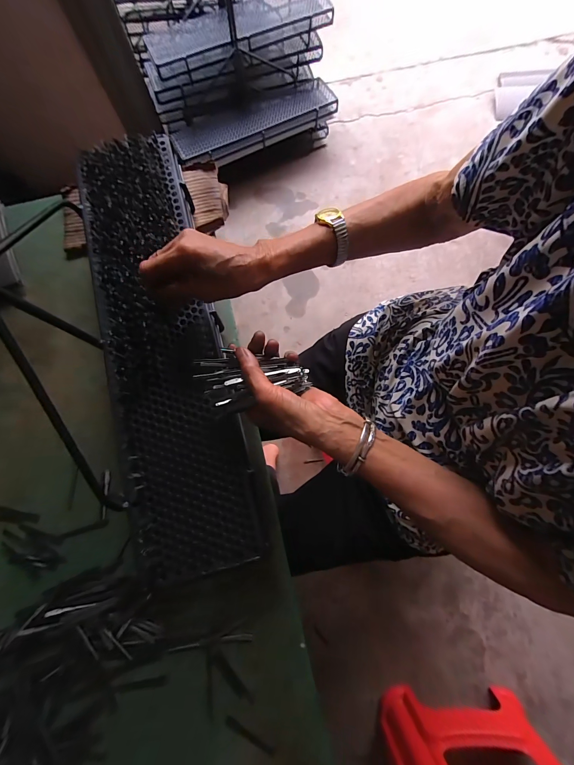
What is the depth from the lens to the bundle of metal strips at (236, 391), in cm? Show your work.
Edges: (205, 398), (308, 369)
Actual span across the line of sight ≈ 11.4 cm
Span in pixels = sqrt((308 - 205)^2 + (398 - 369)^2) = 107 px
Focal length ≈ 310 px
Depth = focal length * actual span / span in pixels = 310 * 11.4 / 107 = 33.0 cm
